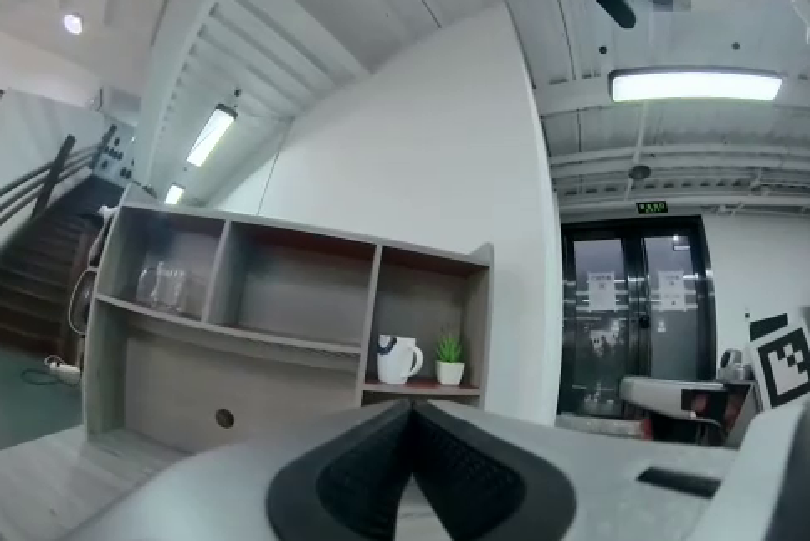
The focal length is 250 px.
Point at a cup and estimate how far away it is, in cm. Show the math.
Pixel: (400, 357)
Edges: (377, 360), (422, 360)
Size in the image = 422 − 377 = 45 px
Actual size ≈ 8.8 cm
Distance = focal length × actual size ÷ size in the image = 250 × 8.8 ÷ 45 = 48.9 cm
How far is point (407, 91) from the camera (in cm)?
114.1
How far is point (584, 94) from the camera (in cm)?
127.8
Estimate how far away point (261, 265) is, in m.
0.554
